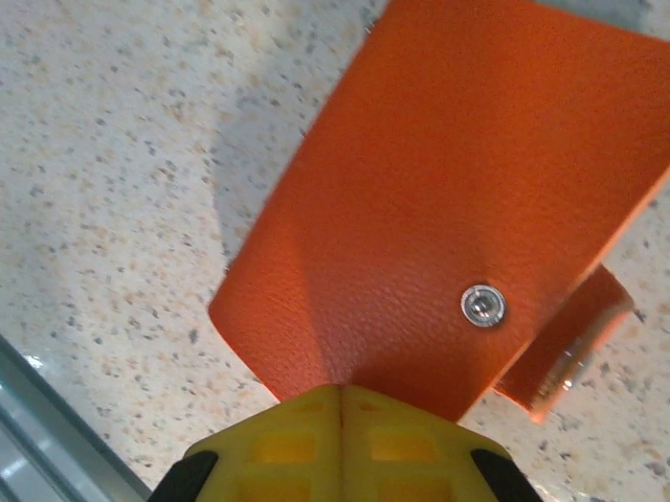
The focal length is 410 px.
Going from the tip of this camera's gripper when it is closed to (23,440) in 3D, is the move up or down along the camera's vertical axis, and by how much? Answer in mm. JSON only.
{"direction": "down", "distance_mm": 48}

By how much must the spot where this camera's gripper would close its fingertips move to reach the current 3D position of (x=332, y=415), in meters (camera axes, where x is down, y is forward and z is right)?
(-0.005, -0.018, -0.002)

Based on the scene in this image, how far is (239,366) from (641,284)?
0.371 ft

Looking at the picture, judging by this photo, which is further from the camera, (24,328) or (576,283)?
(24,328)

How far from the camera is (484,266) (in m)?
0.079

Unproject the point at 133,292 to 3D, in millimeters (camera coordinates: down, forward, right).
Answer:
(14, 151, -75)

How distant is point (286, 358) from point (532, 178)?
0.224 ft

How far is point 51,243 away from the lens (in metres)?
0.168

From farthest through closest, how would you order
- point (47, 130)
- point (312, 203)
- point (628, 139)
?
point (47, 130)
point (312, 203)
point (628, 139)

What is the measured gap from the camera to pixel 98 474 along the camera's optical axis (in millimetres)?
161

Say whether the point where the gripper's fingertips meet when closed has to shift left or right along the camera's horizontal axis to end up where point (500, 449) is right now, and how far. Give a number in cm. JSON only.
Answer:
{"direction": "right", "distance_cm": 2.4}

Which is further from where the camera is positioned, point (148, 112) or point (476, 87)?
point (148, 112)

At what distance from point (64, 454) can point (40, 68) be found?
0.161 m

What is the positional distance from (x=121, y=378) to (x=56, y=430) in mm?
48

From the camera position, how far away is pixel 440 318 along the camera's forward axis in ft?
0.271

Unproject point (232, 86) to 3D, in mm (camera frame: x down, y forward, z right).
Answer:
(-54, 131, -33)

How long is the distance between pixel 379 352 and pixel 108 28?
15.6 centimetres

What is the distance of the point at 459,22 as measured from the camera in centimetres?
8.4

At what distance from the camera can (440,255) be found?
0.275 feet

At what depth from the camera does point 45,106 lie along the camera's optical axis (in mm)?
167

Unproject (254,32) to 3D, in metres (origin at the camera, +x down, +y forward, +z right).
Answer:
(-0.070, 0.127, -0.026)

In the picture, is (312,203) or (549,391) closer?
(549,391)

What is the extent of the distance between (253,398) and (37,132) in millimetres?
144

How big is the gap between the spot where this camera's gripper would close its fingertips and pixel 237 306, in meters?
0.039

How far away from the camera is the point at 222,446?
2.58 inches

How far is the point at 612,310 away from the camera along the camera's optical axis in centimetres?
7.7

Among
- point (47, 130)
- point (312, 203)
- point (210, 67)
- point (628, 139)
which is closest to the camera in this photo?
point (628, 139)
